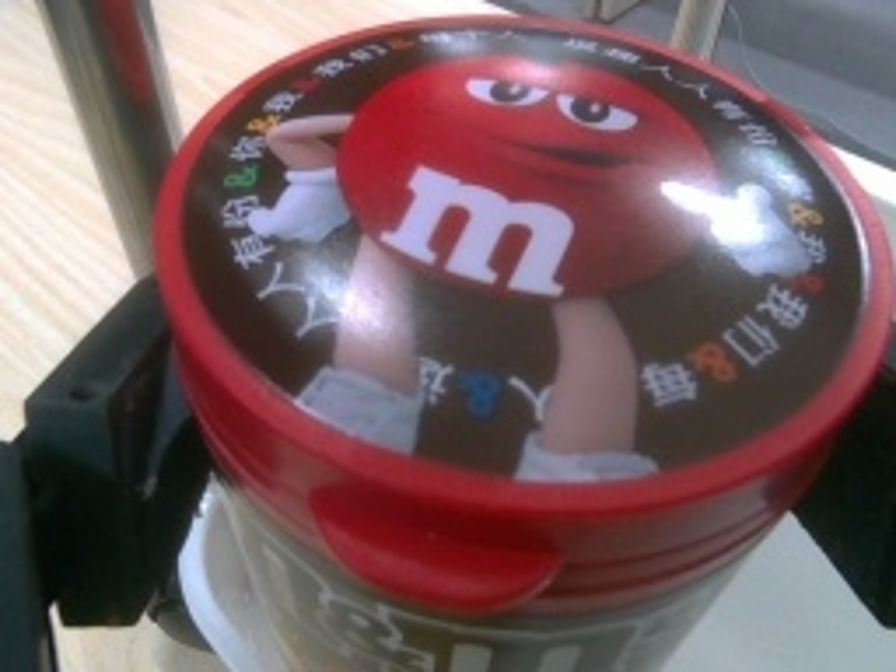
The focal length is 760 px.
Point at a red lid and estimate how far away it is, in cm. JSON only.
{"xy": [523, 246], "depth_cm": 6.6}
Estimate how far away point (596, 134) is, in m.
0.078
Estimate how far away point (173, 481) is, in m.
0.078
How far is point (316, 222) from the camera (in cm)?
6.8
